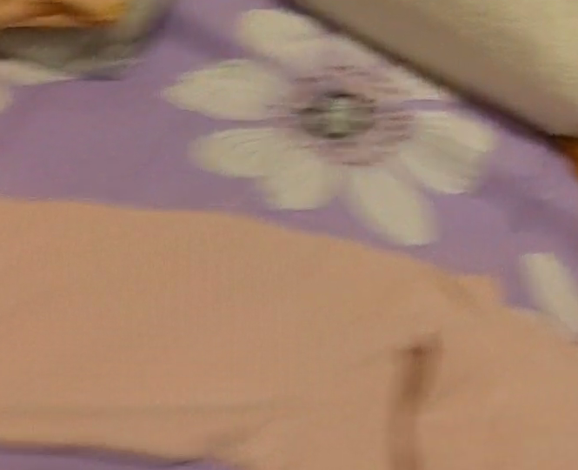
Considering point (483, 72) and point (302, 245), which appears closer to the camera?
point (302, 245)

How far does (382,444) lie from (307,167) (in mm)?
211

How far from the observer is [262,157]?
379 millimetres

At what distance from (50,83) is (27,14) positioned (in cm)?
6.0

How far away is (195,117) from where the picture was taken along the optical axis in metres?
0.389

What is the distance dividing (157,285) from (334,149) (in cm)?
19.9

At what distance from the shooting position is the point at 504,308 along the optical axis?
37.1 cm

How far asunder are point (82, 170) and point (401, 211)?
22.7cm

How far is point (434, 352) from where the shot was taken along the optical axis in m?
0.310

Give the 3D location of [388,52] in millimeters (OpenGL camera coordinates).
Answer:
(77, 152, -418)

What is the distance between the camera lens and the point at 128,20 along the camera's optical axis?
1.122 ft

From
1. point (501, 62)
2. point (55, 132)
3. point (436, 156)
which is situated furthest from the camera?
point (436, 156)

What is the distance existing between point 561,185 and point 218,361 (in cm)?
34.6

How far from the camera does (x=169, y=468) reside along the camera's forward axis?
0.203 metres

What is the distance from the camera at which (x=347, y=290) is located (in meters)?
0.319

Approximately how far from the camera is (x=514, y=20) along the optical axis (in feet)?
1.158

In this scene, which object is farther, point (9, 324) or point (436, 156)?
point (436, 156)

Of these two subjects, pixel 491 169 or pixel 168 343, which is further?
pixel 491 169

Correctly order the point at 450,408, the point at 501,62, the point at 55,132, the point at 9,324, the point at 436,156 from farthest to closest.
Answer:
the point at 436,156 → the point at 501,62 → the point at 55,132 → the point at 450,408 → the point at 9,324

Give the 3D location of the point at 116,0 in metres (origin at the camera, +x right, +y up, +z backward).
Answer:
(-0.119, 0.170, -0.338)

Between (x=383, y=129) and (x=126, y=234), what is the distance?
223 mm

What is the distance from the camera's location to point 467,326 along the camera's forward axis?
34.0 centimetres

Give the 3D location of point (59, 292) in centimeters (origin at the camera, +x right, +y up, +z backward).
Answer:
(-11.2, -2.3, -24.6)
